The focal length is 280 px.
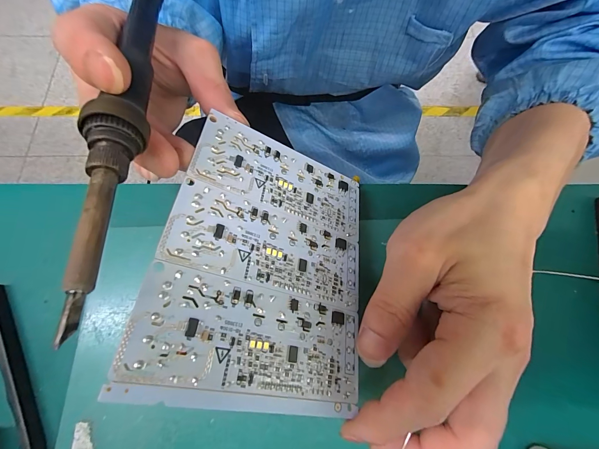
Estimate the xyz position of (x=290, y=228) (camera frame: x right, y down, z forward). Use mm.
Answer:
(-5, 2, 151)

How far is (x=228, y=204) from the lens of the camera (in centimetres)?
13.7

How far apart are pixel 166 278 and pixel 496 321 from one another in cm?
12.7

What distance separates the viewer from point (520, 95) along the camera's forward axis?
198 mm

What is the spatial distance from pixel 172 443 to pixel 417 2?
1.125 ft

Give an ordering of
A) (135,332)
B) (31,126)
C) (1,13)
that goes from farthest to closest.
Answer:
(1,13)
(31,126)
(135,332)

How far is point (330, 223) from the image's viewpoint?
168mm

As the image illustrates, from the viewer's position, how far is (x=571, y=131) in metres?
0.17

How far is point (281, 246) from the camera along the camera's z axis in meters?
0.14

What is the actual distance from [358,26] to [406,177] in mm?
247

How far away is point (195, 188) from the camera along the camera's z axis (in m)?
0.13

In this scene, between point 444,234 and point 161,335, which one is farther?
point 444,234

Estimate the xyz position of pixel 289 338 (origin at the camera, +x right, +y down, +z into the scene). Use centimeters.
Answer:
(-0.5, 5.2, 12.7)

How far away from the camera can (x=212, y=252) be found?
0.407ft

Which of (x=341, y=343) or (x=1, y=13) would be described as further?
(x=1, y=13)

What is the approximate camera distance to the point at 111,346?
0.559 feet

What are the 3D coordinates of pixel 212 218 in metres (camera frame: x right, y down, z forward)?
(-0.041, -0.003, 0.130)

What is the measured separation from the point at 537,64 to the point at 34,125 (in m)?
1.50

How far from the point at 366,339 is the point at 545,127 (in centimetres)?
16.3

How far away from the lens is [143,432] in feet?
0.51

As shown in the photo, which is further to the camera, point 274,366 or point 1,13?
point 1,13

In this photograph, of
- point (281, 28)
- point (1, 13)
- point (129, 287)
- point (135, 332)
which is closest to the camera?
point (135, 332)

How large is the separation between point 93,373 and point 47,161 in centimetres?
123.8
